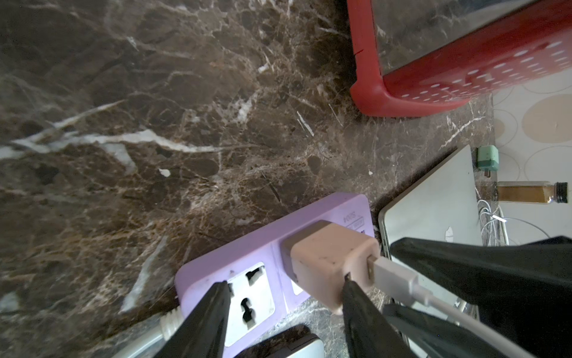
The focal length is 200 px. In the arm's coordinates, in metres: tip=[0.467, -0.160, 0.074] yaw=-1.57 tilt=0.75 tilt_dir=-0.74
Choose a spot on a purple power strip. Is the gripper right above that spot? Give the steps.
Purple power strip: pixel (247, 257)
Where the gripper would land: (256, 270)
Gap right in the image ~ -0.005 m
Gap up in the image ~ 0.009 m
Image right, in the arm's axes = (cos(yaw), sin(yaw)) = (cos(-1.57), sin(-1.57)) = (0.001, -1.000)
Image up, in the arm's axes = (-sin(yaw), cos(yaw)) = (1.000, 0.001)
Move = gap right * image right + gap up * image up = -0.005 * (0.001, -1.000) + 0.009 * (1.000, 0.001) = (0.009, 0.005) m
New position = tip + move = (0.467, -0.160) + (0.009, 0.005) = (0.476, -0.155) m
Length of the move = sqrt(0.009**2 + 0.005**2) = 0.010 m
Lined up (within 0.02 m)? 0.010 < 0.02, so yes
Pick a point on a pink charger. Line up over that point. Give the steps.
Pink charger: pixel (327, 263)
Where the gripper would land: (256, 270)
Gap right in the image ~ 0.021 m
Gap up in the image ~ 0.012 m
Image right, in the arm's axes = (cos(yaw), sin(yaw)) = (cos(-1.57), sin(-1.57)) = (0.001, -1.000)
Image up, in the arm's axes = (-sin(yaw), cos(yaw)) = (1.000, 0.001)
Move = gap right * image right + gap up * image up = 0.021 * (0.001, -1.000) + 0.012 * (1.000, 0.001) = (0.012, -0.021) m
New position = tip + move = (0.467, -0.160) + (0.012, -0.021) = (0.479, -0.181) m
Length of the move = sqrt(0.012**2 + (-0.021)**2) = 0.024 m
Already lined up (within 0.02 m)? 0.024 >= 0.02, so no
